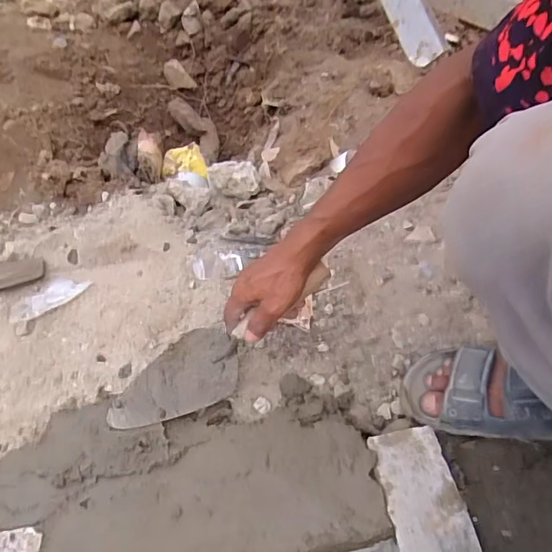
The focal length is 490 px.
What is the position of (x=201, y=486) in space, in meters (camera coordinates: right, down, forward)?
(-0.079, 0.222, 0.512)

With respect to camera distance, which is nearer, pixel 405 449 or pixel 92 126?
pixel 405 449

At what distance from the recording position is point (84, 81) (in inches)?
45.45

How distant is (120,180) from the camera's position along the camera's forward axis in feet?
3.076

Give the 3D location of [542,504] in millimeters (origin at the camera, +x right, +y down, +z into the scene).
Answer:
(276, 236, 503)

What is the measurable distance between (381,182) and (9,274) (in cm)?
56.6

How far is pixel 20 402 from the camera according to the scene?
0.593 meters

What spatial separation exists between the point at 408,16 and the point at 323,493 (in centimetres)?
100.5

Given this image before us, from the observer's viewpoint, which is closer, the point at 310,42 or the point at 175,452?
the point at 175,452

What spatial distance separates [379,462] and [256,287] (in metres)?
0.226

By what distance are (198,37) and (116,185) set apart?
2.104 ft

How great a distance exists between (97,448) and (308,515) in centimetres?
24.2

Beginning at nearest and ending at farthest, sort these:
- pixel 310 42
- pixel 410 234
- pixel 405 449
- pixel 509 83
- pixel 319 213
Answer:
pixel 509 83, pixel 319 213, pixel 405 449, pixel 410 234, pixel 310 42

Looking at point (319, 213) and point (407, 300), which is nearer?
point (319, 213)

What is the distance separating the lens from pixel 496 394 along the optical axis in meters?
0.528

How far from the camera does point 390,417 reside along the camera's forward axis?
1.949 ft

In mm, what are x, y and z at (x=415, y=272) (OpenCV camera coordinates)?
(211, -6, 739)

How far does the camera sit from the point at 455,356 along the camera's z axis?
0.584 m

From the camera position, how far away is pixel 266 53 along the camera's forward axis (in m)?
1.259

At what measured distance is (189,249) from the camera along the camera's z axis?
0.774 meters

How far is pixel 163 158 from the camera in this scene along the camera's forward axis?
1054 mm

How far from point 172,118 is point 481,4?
2.486ft

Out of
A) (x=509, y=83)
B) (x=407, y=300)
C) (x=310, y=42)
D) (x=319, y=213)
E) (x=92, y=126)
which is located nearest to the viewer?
(x=509, y=83)
